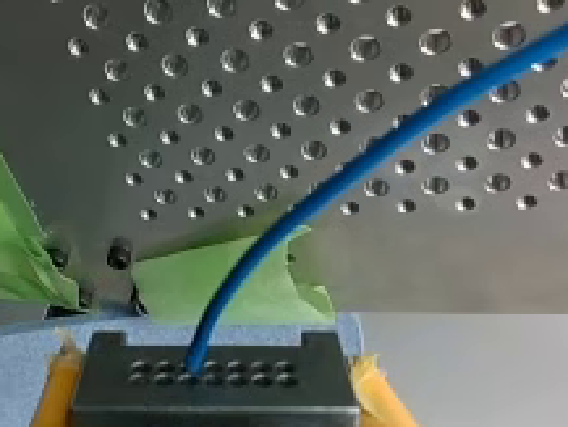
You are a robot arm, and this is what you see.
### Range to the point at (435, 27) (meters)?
Approximately 0.239 meters

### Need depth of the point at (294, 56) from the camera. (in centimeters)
Approximately 25.0 centimeters

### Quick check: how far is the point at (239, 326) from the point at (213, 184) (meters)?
Approximately 0.082 meters

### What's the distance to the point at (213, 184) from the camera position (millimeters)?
Approximately 298 millimeters

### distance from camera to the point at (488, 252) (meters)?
Approximately 0.312 meters

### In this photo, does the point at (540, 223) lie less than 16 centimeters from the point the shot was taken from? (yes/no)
No

